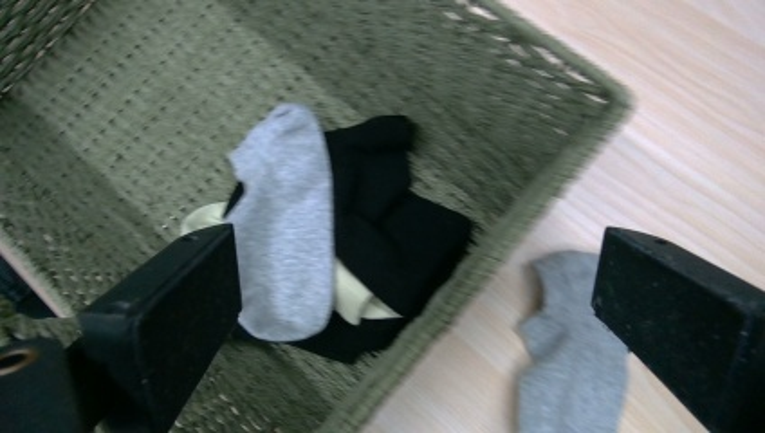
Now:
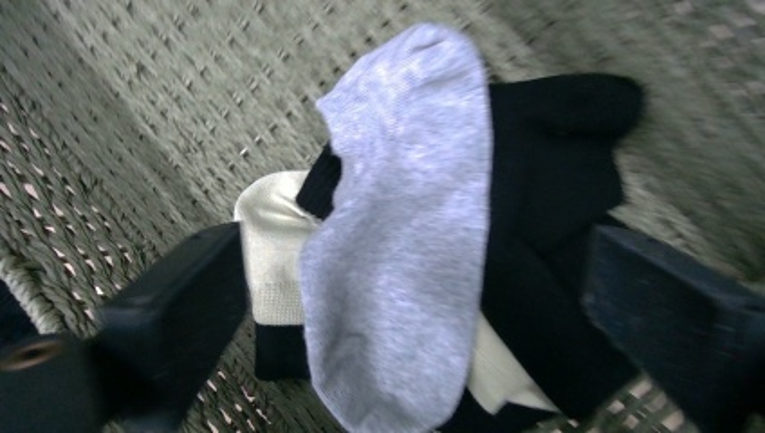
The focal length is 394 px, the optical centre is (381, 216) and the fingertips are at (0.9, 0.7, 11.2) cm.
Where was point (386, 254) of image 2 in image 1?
[273, 231]
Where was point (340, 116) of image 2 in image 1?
[240, 159]
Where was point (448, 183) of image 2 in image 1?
[305, 185]
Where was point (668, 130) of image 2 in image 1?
[440, 142]
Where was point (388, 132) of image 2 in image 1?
[266, 162]
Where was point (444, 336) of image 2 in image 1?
[316, 277]
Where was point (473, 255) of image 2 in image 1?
[326, 224]
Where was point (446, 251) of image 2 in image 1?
[309, 225]
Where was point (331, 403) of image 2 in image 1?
[244, 321]
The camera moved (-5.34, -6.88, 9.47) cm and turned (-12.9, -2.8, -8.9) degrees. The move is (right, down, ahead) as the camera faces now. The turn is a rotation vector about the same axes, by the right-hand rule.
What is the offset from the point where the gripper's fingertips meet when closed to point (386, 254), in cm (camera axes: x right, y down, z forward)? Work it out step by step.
Match in image 1: (273, 231)
Lens distortion: small
Without the rotation = (273, 231) rotated by (12.9, 2.8, 8.9) degrees = (297, 126)
Parallax in y = 126 - 254 = -128 px
Pixels from centre = 126 - 216 = -90 px
Depth = (focal length · move down - pixels from centre · move ahead) / parallax = (394 · (-6.88) - (-90) · 9.47) / (-128) = (-2710.72 - (-852.3)) / (-128) = -1858.42 / (-128) = 14.5 cm
Right of the camera = (x - centre x) · depth / focal length = (386 - 381) · 14.5 / 394 = 0.2 cm
Down from the camera = (y - centre y) · depth / focal length = (254 - 216) · 14.5 / 394 = 1.4 cm
From the fingertips = (right, down, depth) - fingertips = (0.2, 1.4, 14.5) - (0.9, 0.7, 11.2) = (-0.7, 0.7, 3.3) cm
Between the fingers? no
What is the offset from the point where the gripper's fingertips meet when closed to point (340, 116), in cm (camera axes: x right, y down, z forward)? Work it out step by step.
Match in image 1: (240, 159)
Lens distortion: small
Without the rotation = (240, 159) rotated by (12.9, 2.8, 8.9) degrees = (271, 44)
Parallax in y = 44 - 116 = -72 px
Pixels from centre = 44 - 216 = -172 px
Depth = (focal length · move down - pixels from centre · move ahead) / parallax = (394 · (-6.88) - (-172) · 9.47) / (-72) = (-2710.72 - (-1628.84)) / (-72) = -1081.88 / (-72) = 15.0 cm
Right of the camera = (x - centre x) · depth / focal length = (340 - 381) · 15.0 / 394 = -1.6 cm
Down from the camera = (y - centre y) · depth / focal length = (116 - 216) · 15.0 / 394 = -3.8 cm
From the fingertips = (right, down, depth) - fingertips = (-1.6, -3.8, 15.0) - (0.9, 0.7, 11.2) = (-2.5, -4.5, 3.8) cm
Between the fingers? no
